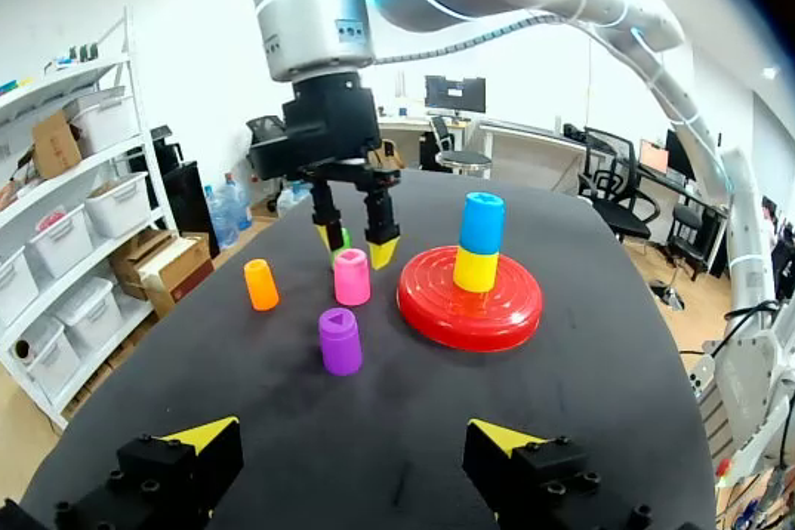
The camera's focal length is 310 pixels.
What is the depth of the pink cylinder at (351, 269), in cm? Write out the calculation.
Actual size ≈ 6.4 cm
Edge pixels: (350, 249), (353, 305)
Size in the image = √((353 - 350)² + (305 - 249)²) = 56 px
Distance from the camera = focal length · actual size / size in the image = 310 · 6.4 / 56 = 35.4 cm
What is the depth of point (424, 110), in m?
2.247
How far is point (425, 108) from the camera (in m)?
2.223
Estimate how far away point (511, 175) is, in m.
2.223
